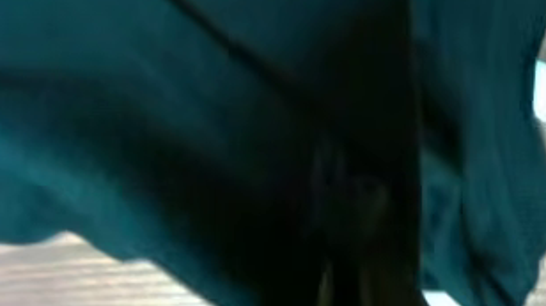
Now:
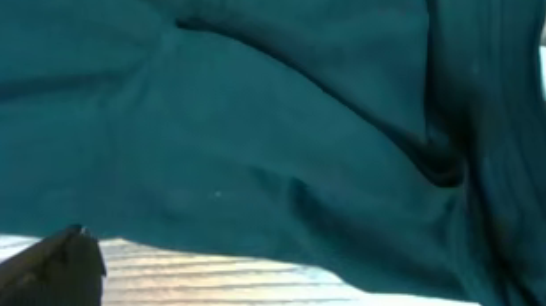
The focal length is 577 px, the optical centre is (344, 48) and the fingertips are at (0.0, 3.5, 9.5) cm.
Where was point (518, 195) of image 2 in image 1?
[494, 199]
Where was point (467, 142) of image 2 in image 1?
[454, 149]
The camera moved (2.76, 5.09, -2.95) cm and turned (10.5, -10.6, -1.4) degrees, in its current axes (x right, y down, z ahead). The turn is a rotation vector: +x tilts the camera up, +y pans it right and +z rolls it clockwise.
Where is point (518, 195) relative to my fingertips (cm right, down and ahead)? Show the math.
Match in image 1: (494, 199)
Lens distortion: small
Corrected for the turn = (494, 199) rotated by (-10.5, 10.6, 1.4) degrees = (626, 341)
Parallax in y = 341 - 195 = 146 px
Pixels from centre = 341 - 48 = 293 px
Depth = (focal length * move down - pixels from centre * move ahead) / parallax = (577 * 5.09 - 293 * (-2.95)) / 146 = (2936.93 - (-864.35)) / 146 = 3801.28 / 146 = 26.0 cm
Right of the camera = (x - centre x) * depth / focal length = (518 - 344) * 26.0 / 577 = 7.8 cm
Down from the camera = (y - centre y) * depth / focal length = (195 - 48) * 26.0 / 577 = 6.6 cm
Offset = (right, down, depth) - fingertips = (7.8, 6.6, 26.0) - (0.0, 3.5, 9.5) = (7.8, 3.1, 16.5) cm
Between the fingers? no
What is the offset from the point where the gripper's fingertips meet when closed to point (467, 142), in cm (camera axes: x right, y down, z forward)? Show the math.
Match in image 1: (454, 149)
Lens distortion: small
Corrected for the turn = (454, 149) rotated by (-10.5, 10.6, 1.4) degrees = (575, 277)
Parallax in y = 277 - 142 = 135 px
Pixels from centre = 277 - 48 = 229 px
Depth = (focal length * move down - pixels from centre * move ahead) / parallax = (577 * 5.09 - 229 * (-2.95)) / 135 = (2936.93 - (-675.55)) / 135 = 3612.48 / 135 = 26.8 cm
Right of the camera = (x - centre x) * depth / focal length = (467 - 344) * 26.8 / 577 = 5.7 cm
Down from the camera = (y - centre y) * depth / focal length = (142 - 48) * 26.8 / 577 = 4.4 cm
Offset = (right, down, depth) - fingertips = (5.7, 4.4, 26.8) - (0.0, 3.5, 9.5) = (5.7, 0.9, 17.3) cm
Between the fingers? no
